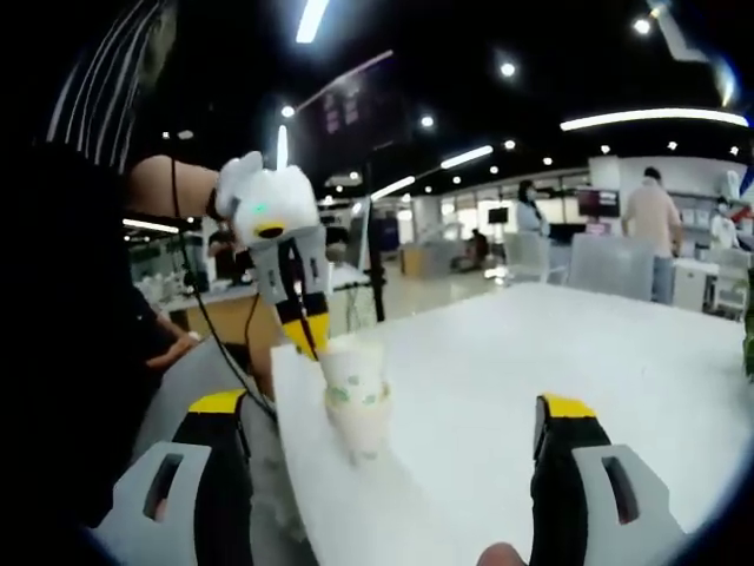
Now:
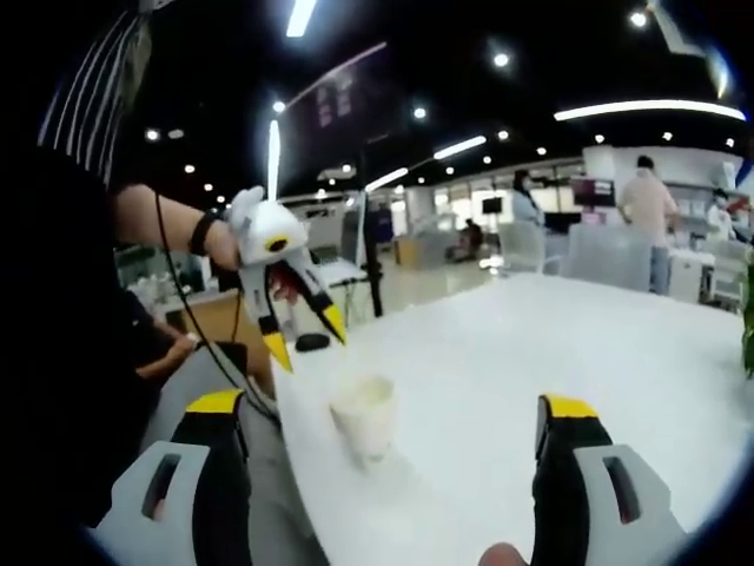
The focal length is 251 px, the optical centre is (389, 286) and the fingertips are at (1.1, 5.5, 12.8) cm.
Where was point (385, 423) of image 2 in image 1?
[379, 422]
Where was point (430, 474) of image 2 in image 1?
[424, 475]
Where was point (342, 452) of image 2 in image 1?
[335, 449]
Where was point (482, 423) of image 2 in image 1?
[479, 426]
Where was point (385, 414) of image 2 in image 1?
[381, 413]
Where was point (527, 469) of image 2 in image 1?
[525, 470]
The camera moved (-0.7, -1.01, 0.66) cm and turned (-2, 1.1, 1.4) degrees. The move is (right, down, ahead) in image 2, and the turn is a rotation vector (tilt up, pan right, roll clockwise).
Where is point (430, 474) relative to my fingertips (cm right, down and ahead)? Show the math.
Match in image 1: (424, 475)
Lens distortion: too large to triangulate
Depth ≈ 23.3 cm
Right of the camera ≈ 4.9 cm
Down from the camera ≈ 22.3 cm
From the fingertips = (right, down, depth) - fingertips = (4.9, 22.3, 23.3) - (1.1, 5.5, 12.8) = (3.8, 16.8, 10.5) cm
Between the fingers? no
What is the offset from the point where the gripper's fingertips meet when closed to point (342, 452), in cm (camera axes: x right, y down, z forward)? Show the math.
Match in image 1: (335, 449)
Lens distortion: large, but it has little effect on this depth
Without the rotation = (335, 449) rotated by (2, -1.1, -1.4) degrees = (335, 439)
Parallax in y = 439 - 452 = -13 px
Pixels from centre = 439 - 286 = 153 px
Depth = (focal length × move down - pixels from centre × move ahead) / parallax = (251 × (-1.01) - 153 × 0.66) / (-13) = (-253.51 - 100.98) / (-13) = -354.49 / (-13) = 27.3 cm
Right of the camera ≈ -6.2 cm
Down from the camera ≈ 21.7 cm
From the fingertips = (right, down, depth) - fingertips = (-6.2, 21.7, 27.3) - (1.1, 5.5, 12.8) = (-7.3, 16.2, 14.5) cm
Between the fingers? no
